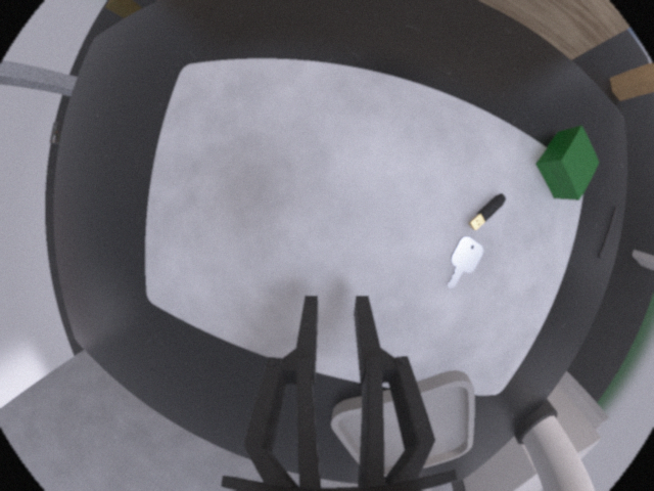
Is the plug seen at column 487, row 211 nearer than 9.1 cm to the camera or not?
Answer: No
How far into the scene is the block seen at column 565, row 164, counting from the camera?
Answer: 11.2 cm
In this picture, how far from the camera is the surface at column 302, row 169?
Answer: 17.9 cm
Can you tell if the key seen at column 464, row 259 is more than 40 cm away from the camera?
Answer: No
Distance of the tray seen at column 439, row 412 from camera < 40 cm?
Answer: Yes
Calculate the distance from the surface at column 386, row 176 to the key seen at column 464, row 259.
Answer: 9.6 cm
